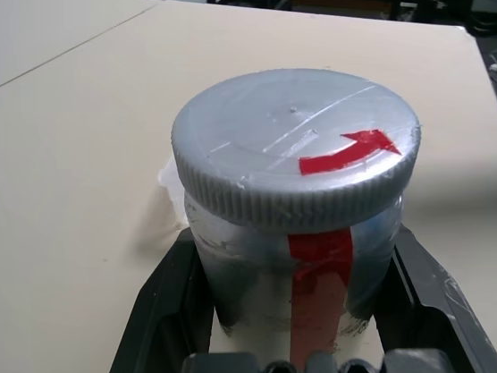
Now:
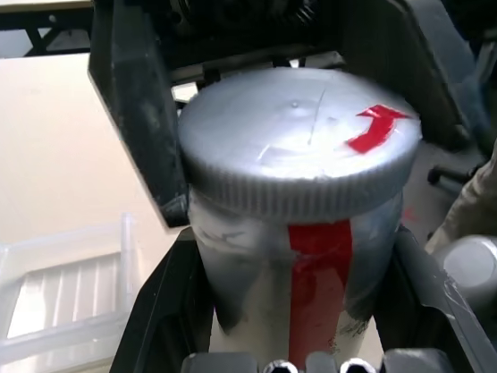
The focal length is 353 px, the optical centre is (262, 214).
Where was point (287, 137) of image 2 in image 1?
moved
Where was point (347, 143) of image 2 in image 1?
moved
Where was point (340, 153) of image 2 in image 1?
moved
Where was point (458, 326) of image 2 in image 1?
on the gripper
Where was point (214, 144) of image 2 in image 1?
moved
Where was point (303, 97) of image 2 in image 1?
moved
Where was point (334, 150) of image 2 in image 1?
moved
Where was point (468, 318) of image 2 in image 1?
on the gripper
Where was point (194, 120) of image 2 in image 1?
moved
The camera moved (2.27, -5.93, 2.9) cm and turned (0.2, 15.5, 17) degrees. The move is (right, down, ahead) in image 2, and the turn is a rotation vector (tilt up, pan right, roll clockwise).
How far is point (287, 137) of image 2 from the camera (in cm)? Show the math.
Match in image 1: it moved, so can't triangulate
Depth ≈ 7.8 cm
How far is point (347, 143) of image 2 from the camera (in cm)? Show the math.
Match in image 1: it moved, so can't triangulate
Depth ≈ 7.5 cm
